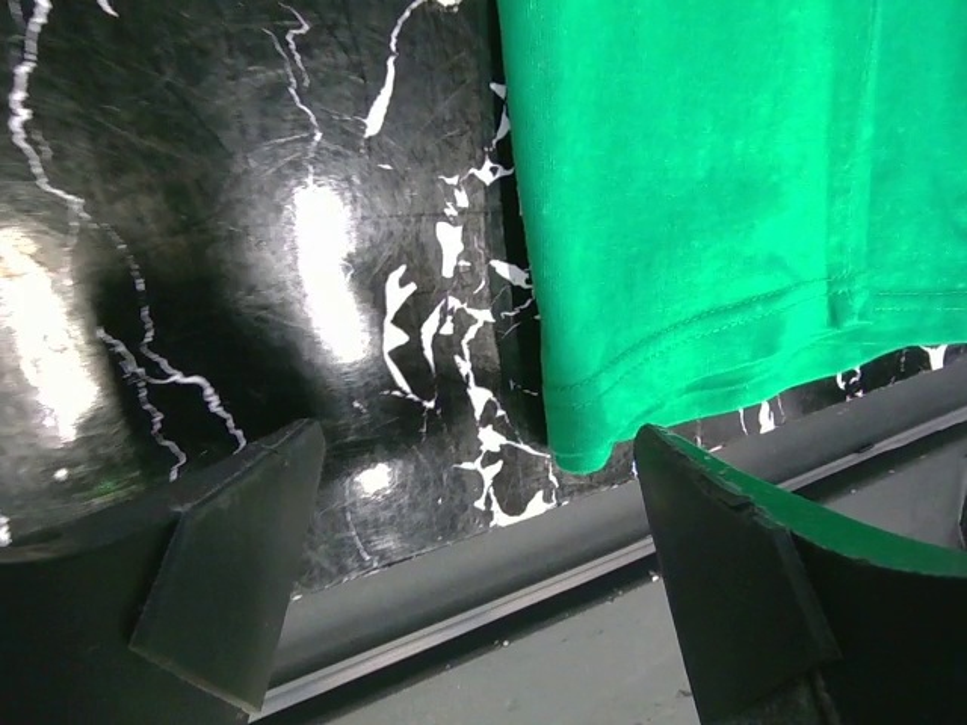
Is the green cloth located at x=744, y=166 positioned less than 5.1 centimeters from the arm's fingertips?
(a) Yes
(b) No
b
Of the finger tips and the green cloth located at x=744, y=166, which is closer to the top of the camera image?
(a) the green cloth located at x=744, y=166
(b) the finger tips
a
